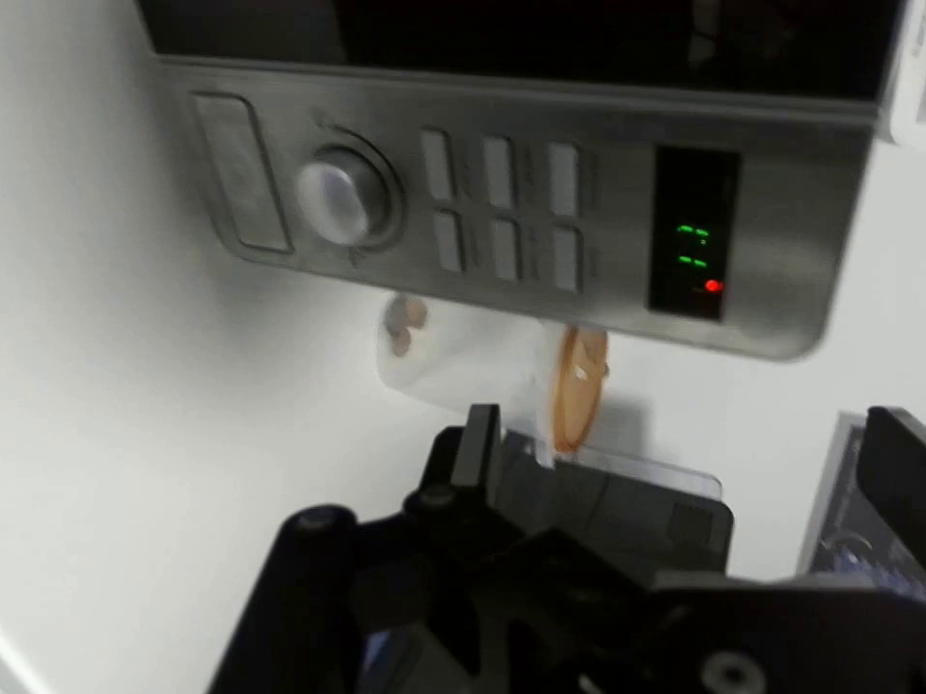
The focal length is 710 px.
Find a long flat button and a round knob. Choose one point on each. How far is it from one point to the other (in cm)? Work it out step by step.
Long flat button: at (243, 173), depth ≈ 25.2 cm
Round knob: at (340, 197), depth ≈ 22.8 cm
Difference across the image ≈ 4.4 cm
Depth difference = 25.2 − 22.8 = 2.4 cm
Total distance = √(difference across the image² + depth difference²) = √(4.4² + 2.4²) = 5.0 cm
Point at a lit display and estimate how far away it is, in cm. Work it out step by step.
Location: (692, 201)
Edge pixels: (652, 229), (730, 236)
Apparent span = √((730 − 652)² + (236 − 229)²) = 78 px
Real span ≈ 2.2 cm
Depth = focal length × real span ÷ apparent span = 710 × 2.2 ÷ 78 = 20.0 cm
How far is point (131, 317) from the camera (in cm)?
26.6
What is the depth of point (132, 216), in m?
0.258
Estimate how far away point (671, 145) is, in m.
0.191
